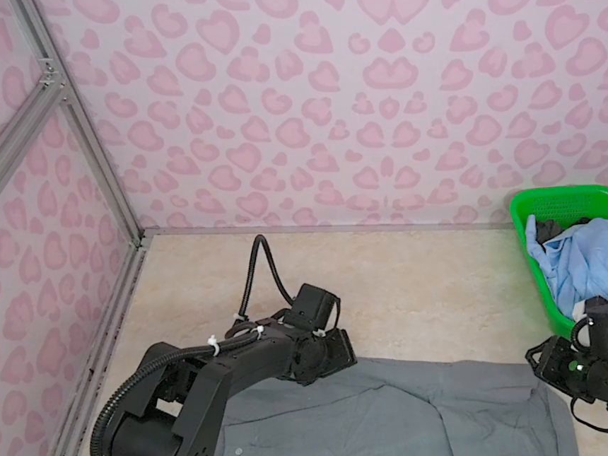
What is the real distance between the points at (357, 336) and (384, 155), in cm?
38.5
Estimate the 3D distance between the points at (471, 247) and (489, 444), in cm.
46.7
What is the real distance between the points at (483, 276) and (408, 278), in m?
0.163
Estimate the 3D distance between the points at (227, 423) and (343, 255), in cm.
44.2
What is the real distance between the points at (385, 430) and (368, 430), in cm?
2.9
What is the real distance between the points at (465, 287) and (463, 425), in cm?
32.1
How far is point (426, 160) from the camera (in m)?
1.125
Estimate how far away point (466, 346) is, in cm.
103.2
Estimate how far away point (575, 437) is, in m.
0.899
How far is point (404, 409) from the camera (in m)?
0.930
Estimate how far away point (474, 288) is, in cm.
112.0
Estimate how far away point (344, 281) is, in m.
1.134
